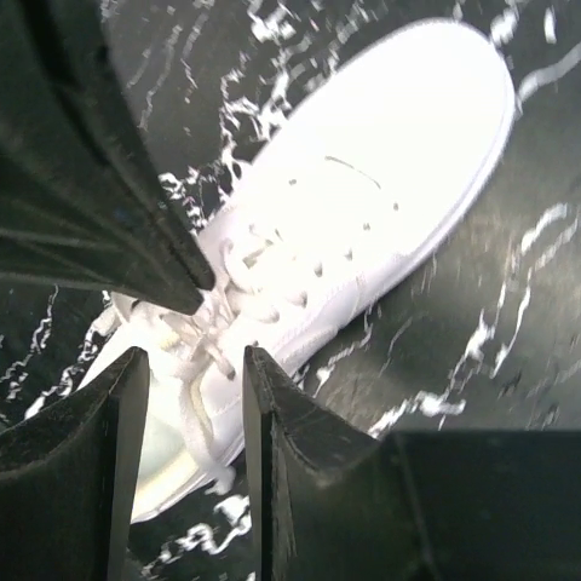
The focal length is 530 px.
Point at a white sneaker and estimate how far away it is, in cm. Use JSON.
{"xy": [360, 188], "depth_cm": 21.0}
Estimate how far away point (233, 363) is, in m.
0.197
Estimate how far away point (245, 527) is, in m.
0.307
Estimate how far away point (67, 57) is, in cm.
12.2
